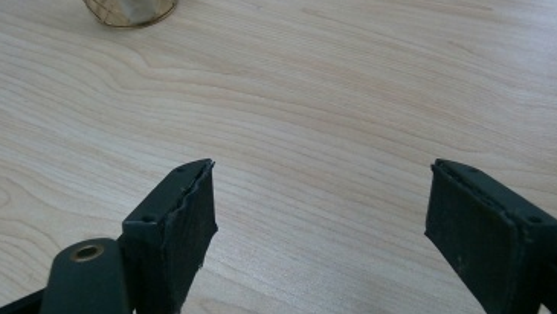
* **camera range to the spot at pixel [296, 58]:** 9.2 in
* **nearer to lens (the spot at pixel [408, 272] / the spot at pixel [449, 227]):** The spot at pixel [449, 227]
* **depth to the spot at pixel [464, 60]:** 8.9 in
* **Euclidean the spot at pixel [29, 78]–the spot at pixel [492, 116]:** 12.1 in
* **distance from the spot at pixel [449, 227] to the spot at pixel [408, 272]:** 2.6 in
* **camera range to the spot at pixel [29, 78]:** 9.4 in
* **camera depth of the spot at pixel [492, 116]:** 7.6 in
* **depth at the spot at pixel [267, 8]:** 10.8 in
